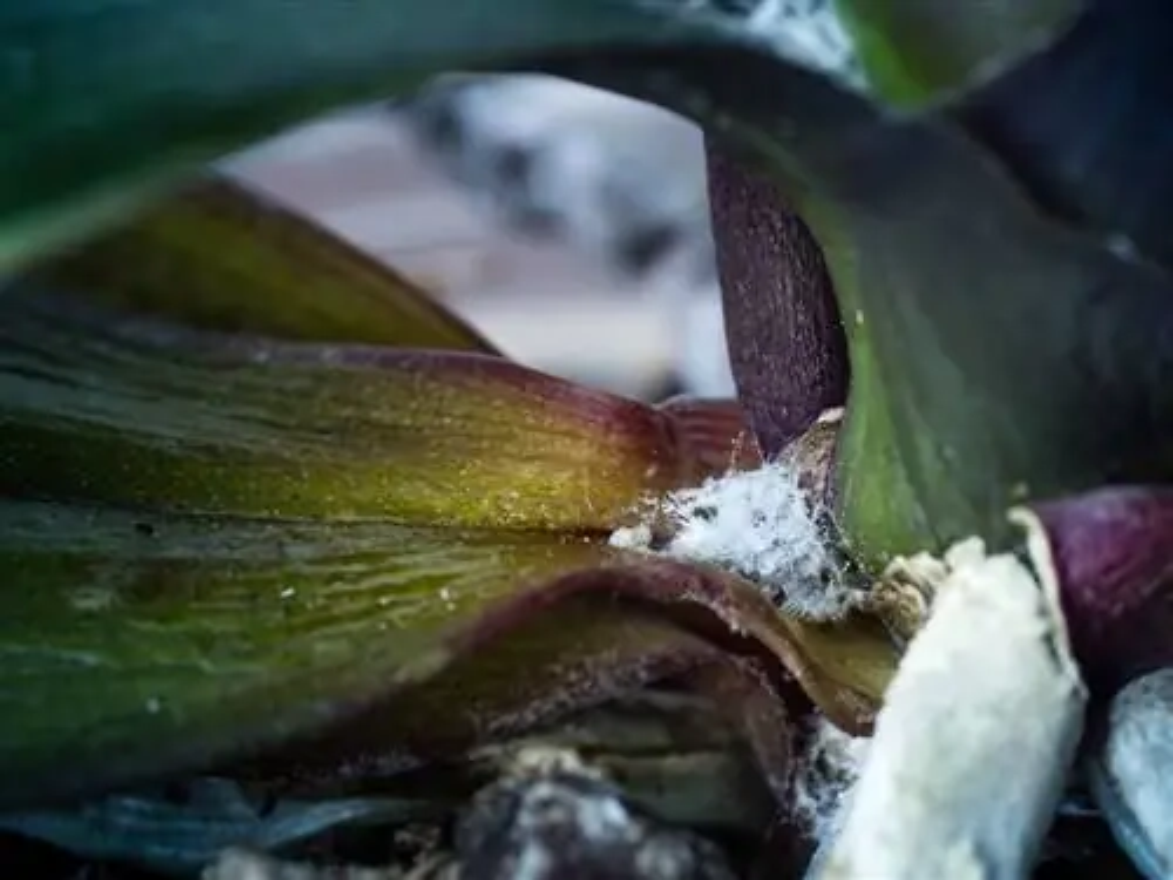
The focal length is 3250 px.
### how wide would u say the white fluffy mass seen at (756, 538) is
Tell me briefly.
Best guess: 0.7 centimetres.

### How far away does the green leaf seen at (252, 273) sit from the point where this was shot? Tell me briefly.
Around 20.2 centimetres.

